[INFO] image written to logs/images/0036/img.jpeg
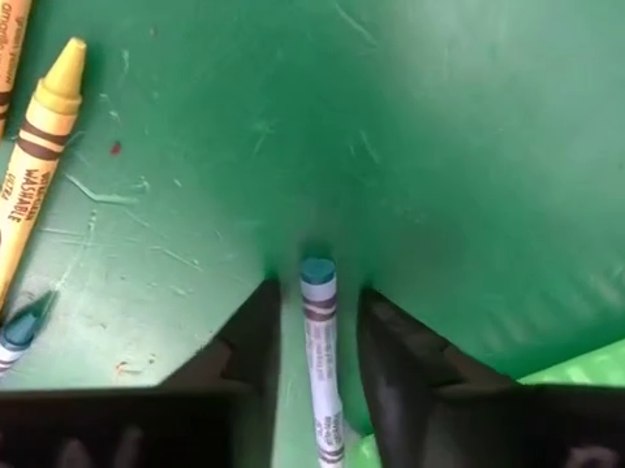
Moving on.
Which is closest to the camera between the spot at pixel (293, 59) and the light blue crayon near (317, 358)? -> The spot at pixel (293, 59)
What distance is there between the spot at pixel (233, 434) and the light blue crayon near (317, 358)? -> 71 millimetres
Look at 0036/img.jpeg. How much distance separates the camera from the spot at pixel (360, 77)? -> 80 millimetres
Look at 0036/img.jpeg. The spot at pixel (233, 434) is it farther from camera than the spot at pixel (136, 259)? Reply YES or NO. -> NO
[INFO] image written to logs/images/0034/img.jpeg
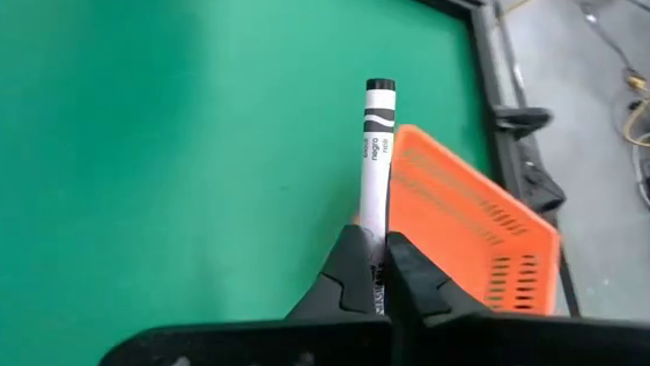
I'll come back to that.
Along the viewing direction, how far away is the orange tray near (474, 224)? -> 307 millimetres
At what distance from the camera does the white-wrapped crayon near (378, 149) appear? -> 108 millimetres
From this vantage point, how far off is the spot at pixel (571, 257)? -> 1656 millimetres
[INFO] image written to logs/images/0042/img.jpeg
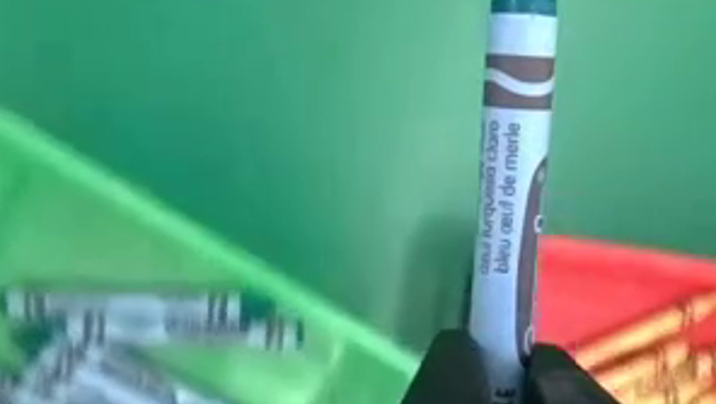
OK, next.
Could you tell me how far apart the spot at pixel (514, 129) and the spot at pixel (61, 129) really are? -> 224 millimetres
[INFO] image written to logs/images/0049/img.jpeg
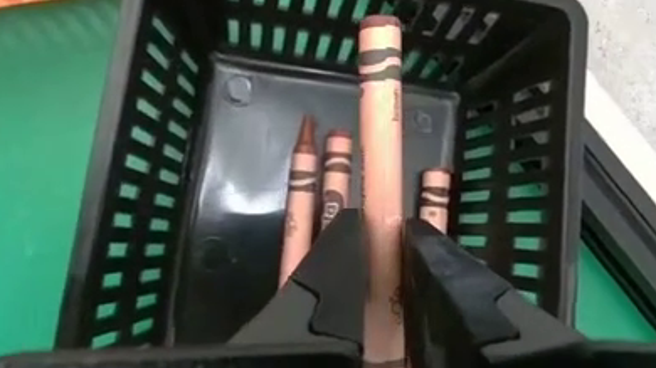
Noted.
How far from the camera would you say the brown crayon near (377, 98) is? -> 110 millimetres
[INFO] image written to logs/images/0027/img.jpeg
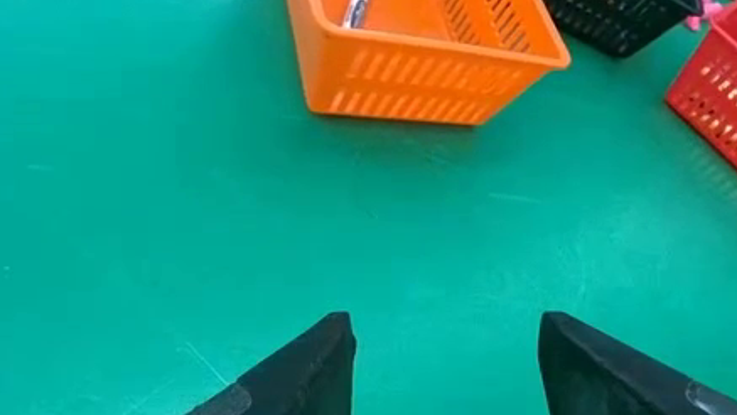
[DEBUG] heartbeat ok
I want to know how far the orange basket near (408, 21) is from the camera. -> 302 millimetres
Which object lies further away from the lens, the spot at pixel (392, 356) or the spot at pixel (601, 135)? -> The spot at pixel (601, 135)
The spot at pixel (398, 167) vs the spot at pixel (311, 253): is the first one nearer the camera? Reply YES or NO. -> NO
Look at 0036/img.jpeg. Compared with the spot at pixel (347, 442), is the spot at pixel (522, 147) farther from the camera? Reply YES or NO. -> NO
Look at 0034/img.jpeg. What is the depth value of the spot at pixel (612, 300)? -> 1656 millimetres
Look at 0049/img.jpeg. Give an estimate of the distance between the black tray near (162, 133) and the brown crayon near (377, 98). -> 68 millimetres
